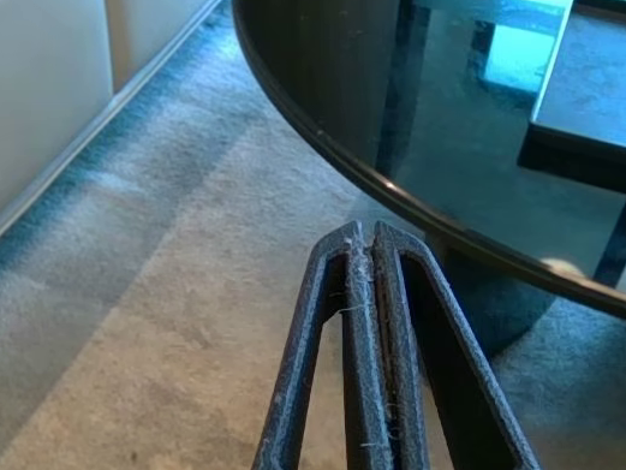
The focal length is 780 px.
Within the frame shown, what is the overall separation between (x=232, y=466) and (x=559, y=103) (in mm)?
538

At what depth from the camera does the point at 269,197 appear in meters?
1.265

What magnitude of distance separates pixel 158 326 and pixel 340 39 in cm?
50.1

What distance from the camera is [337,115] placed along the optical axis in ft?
2.160

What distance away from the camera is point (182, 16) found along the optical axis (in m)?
1.329

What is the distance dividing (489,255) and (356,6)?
0.348m

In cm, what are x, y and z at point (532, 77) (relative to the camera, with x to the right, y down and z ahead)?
(19.4, -13.8, 71.3)

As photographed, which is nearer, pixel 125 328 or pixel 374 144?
pixel 374 144

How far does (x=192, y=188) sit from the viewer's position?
1.275 meters

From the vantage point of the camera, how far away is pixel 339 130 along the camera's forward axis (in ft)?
2.114

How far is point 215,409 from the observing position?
966mm

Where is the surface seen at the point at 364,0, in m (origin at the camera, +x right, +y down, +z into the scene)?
(0.050, -0.230, 0.799)

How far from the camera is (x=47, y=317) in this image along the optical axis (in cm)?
106.7

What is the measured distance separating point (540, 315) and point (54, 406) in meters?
0.661

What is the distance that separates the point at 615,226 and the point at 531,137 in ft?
0.350

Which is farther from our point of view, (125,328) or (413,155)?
(125,328)

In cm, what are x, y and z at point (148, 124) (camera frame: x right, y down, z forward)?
(-28.9, -19.0, 139.4)

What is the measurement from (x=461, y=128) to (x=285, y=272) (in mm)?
531

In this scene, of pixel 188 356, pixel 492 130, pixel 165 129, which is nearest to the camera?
pixel 492 130

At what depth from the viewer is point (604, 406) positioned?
985 mm

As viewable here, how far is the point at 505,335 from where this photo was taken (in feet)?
3.500

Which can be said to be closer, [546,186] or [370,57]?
[546,186]

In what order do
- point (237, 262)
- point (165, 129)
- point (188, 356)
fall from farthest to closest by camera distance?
1. point (165, 129)
2. point (237, 262)
3. point (188, 356)
